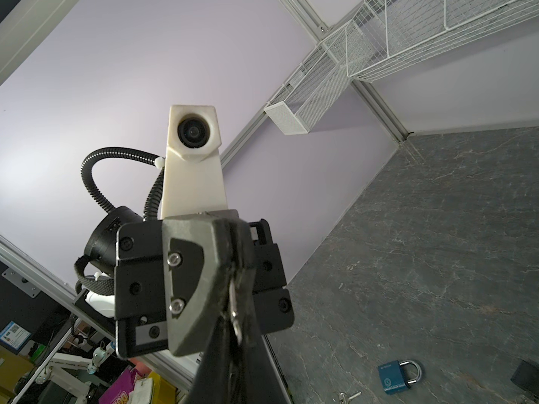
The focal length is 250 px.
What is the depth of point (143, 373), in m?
0.87
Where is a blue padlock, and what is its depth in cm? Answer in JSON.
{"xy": [394, 383], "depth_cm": 39.4}
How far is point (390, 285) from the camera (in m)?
0.52
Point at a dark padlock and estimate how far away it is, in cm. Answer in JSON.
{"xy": [533, 378], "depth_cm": 29.9}
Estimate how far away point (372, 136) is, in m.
0.84
